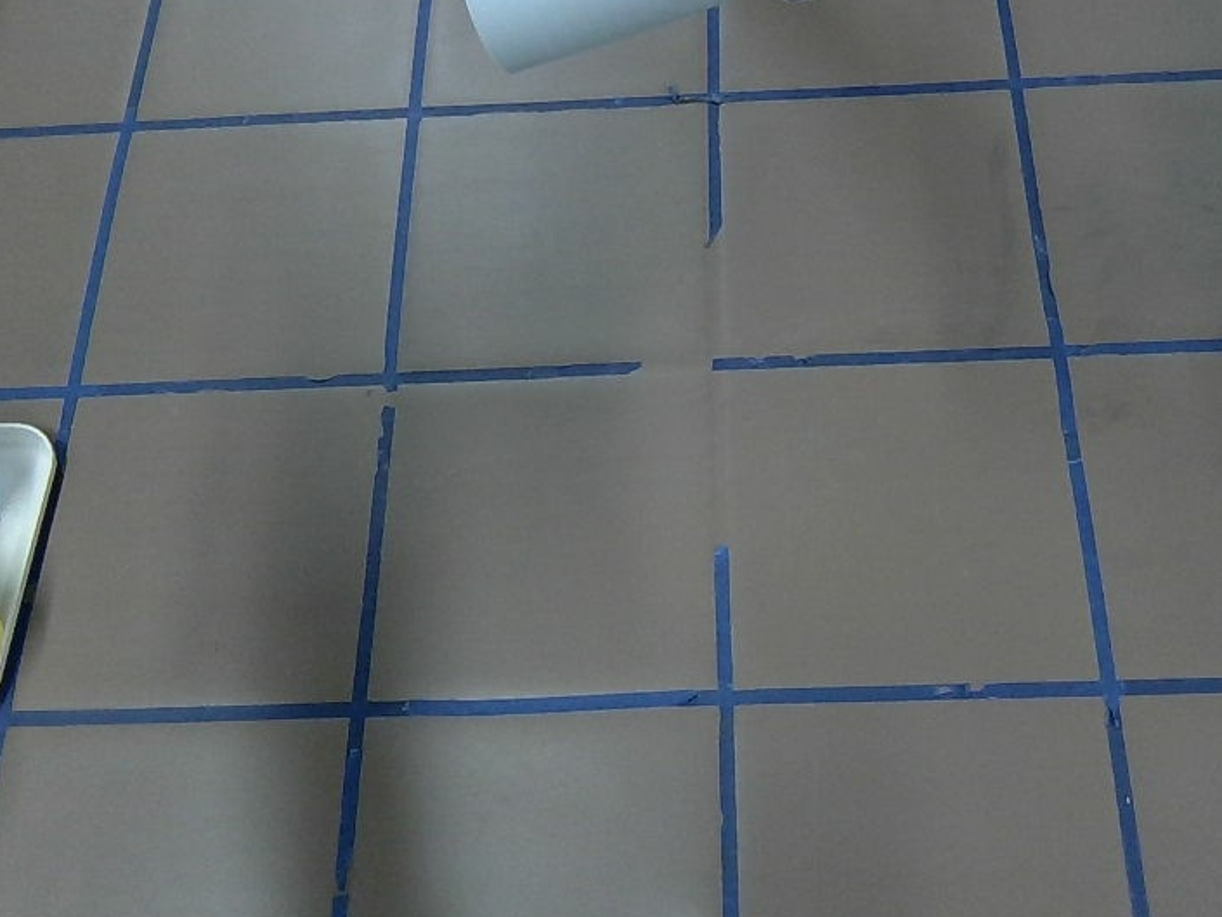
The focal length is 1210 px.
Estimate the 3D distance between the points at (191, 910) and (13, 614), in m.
0.243
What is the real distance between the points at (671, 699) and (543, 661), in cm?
8.9
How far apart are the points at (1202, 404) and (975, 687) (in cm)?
26.3
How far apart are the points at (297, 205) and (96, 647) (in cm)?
36.0
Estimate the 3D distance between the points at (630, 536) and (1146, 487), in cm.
35.6
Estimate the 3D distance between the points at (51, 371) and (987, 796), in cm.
73.3
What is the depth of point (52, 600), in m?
0.834
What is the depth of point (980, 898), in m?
0.725
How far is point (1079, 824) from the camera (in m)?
0.744
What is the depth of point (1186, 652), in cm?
77.8
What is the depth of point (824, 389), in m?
0.870
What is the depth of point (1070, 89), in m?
0.966
